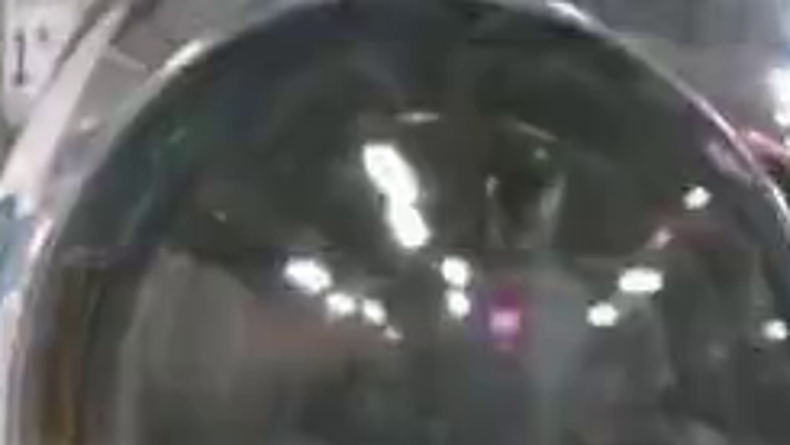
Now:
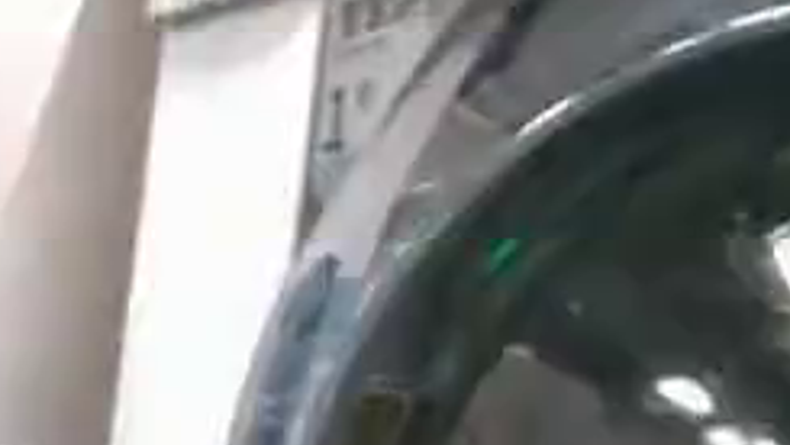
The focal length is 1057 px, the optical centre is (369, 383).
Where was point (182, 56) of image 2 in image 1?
out of view
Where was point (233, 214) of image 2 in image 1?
out of view
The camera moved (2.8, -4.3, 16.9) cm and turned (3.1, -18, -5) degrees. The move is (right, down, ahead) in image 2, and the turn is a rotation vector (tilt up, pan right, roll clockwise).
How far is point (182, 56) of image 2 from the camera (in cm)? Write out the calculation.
In image 1: out of view, so can't triangulate
Estimated depth ≈ 203.9 cm
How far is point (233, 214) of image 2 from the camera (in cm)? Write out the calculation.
In image 1: out of view, so can't triangulate
Estimated depth ≈ 190.4 cm
